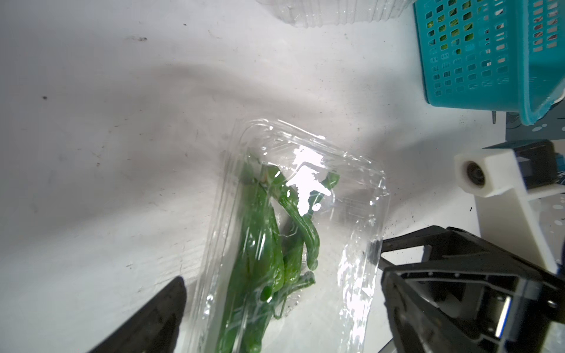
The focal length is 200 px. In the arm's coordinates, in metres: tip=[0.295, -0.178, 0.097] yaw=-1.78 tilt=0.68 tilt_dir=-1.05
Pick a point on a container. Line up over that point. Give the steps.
Container: pixel (242, 239)
Going straight down, the gripper lands at: (235, 238)
Error right in the picture ≈ 0.004 m
Error up in the picture ≈ 0.000 m
Picture right, in the arm's axes = (cos(yaw), sin(yaw)) = (cos(-1.78), sin(-1.78)) = (-0.208, -0.978)
Picture up, in the arm's axes = (-sin(yaw), cos(yaw)) = (0.978, -0.208)
Move = error right * picture right + error up * picture up = 0.004 * (-0.208, -0.978) + 0.000 * (0.978, -0.208) = (-0.001, -0.004) m
Goal = tip + move = (0.295, -0.178) + (-0.001, -0.004) = (0.294, -0.182) m
Length of the move = sqrt((-0.001)^2 + (-0.004)^2) = 0.004 m
Already lined up (within 0.02 m)? 0.004 < 0.02, so yes
